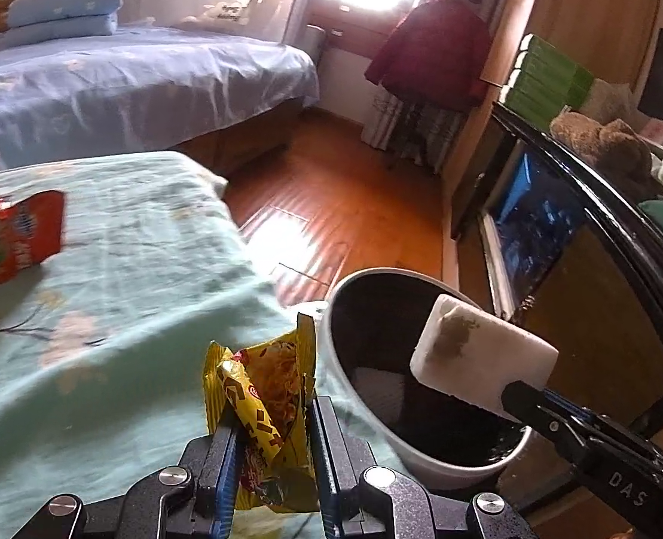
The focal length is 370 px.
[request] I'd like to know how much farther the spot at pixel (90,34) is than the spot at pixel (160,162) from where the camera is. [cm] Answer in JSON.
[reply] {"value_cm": 80.0}
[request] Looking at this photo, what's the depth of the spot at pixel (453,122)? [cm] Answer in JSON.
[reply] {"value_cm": 215.9}
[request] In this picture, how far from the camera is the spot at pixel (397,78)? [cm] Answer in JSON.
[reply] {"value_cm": 195.8}
